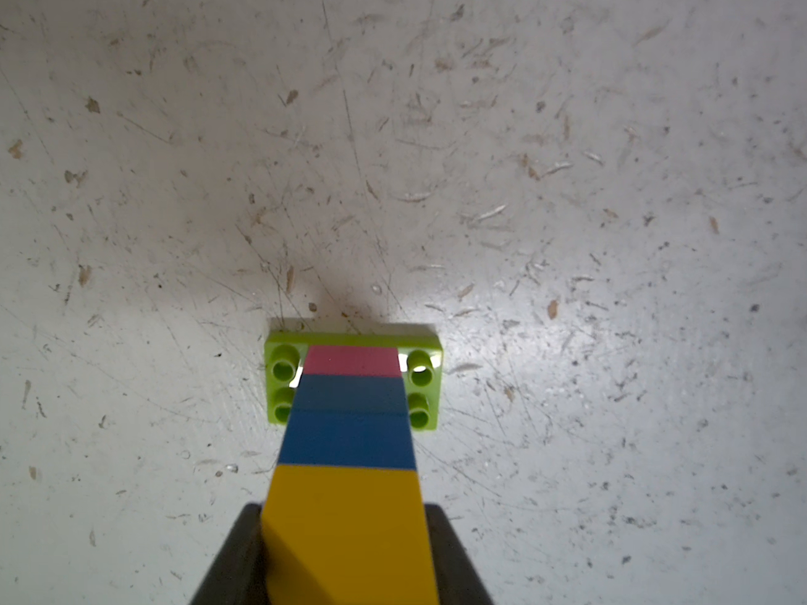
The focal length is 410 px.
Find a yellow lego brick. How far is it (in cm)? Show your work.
Pixel: (351, 572)
Endpoints: (267, 564), (432, 564)
Apparent size = 432 − 267 = 165 px
Actual size ≈ 2.9 cm
Distance = focal length × actual size / apparent size = 410 × 2.9 / 165 = 7.2 cm
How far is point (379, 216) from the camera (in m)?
0.139
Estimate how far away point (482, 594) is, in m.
0.067
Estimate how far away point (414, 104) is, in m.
0.128
